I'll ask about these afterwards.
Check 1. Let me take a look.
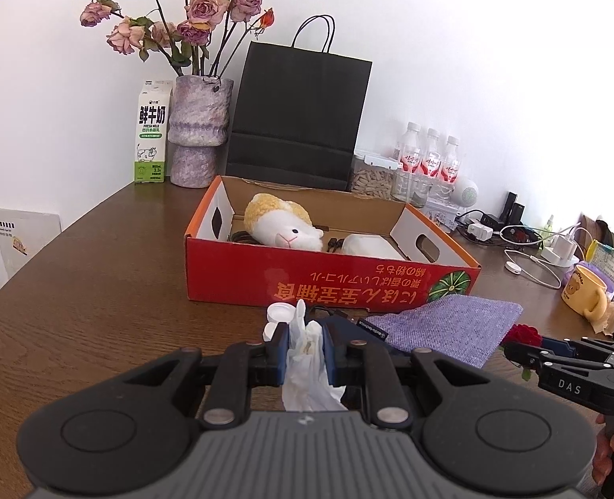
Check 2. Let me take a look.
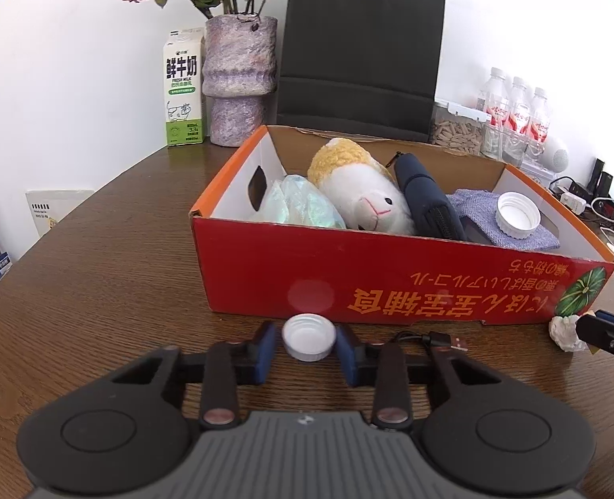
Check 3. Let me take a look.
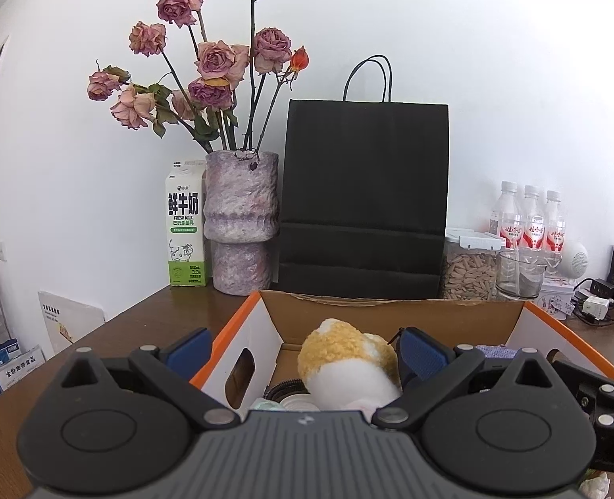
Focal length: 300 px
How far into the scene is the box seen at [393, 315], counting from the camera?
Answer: ~30.7 cm
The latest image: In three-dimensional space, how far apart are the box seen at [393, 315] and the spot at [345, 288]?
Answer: ~15.3 cm
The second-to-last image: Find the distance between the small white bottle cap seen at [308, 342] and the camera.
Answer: ~13.8 cm
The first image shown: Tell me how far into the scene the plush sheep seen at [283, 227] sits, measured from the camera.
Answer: ~32.8 cm
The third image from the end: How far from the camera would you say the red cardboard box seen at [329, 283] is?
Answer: ~28.7 cm
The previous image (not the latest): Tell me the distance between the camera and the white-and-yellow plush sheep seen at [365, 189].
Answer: ~20.6 cm
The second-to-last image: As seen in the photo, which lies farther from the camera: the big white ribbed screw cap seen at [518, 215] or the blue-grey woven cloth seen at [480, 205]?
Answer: The blue-grey woven cloth
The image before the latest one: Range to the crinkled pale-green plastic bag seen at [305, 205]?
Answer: ~16.2 cm
